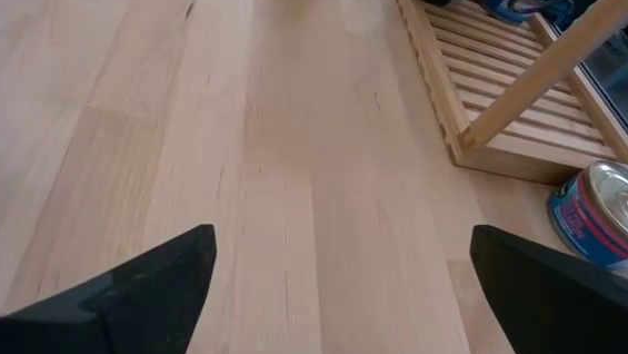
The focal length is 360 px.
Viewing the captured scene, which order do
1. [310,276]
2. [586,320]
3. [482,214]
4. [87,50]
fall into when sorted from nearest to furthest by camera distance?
[586,320] → [310,276] → [87,50] → [482,214]

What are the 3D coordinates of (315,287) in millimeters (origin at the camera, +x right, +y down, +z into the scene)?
(1, 61, 195)

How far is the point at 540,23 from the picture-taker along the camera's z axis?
515 millimetres

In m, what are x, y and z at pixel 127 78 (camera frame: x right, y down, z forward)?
(-0.122, -0.064, 0.232)

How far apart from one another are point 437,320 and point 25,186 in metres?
0.232

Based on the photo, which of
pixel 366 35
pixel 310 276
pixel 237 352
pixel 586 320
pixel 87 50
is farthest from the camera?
pixel 366 35

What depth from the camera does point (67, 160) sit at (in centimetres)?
18.7

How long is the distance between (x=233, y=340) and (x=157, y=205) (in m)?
0.081

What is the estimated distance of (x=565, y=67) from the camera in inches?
8.82

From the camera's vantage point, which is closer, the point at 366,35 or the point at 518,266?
the point at 518,266

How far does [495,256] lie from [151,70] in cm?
23.7

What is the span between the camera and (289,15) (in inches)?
13.53

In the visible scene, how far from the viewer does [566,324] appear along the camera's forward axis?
0.236 feet

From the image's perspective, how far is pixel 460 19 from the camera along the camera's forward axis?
1.532 feet

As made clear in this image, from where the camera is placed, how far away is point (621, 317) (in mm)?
61

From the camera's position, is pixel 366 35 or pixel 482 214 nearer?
pixel 482 214

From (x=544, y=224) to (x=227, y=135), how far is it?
0.262 m

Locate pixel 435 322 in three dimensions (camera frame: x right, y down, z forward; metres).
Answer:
(0.071, 0.085, 0.208)

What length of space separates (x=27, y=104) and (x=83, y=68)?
0.042m

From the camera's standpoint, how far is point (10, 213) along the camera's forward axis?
0.163 m

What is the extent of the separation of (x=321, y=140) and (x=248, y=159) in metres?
0.060

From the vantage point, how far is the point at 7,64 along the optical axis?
208mm
